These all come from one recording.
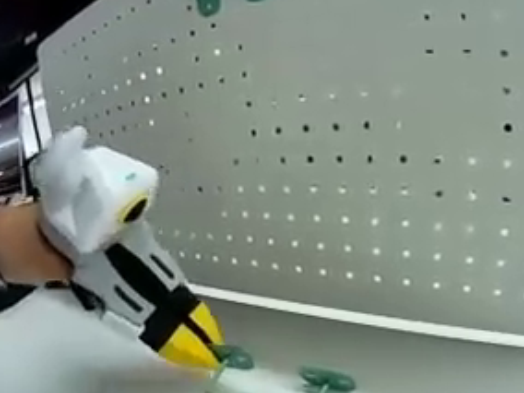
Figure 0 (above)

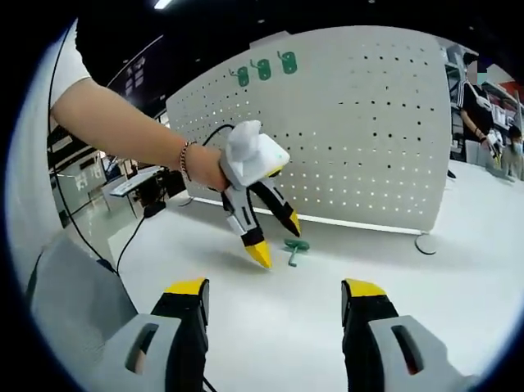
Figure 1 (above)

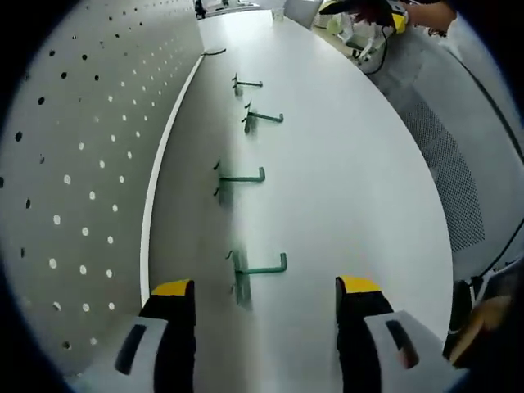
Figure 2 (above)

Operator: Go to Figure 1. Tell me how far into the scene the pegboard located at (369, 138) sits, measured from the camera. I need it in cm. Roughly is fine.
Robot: 23 cm
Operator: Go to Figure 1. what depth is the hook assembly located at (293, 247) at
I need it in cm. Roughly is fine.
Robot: 29 cm
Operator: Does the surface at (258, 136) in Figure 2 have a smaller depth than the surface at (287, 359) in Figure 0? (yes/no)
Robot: yes
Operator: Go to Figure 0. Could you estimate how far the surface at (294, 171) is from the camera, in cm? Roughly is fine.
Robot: 33 cm
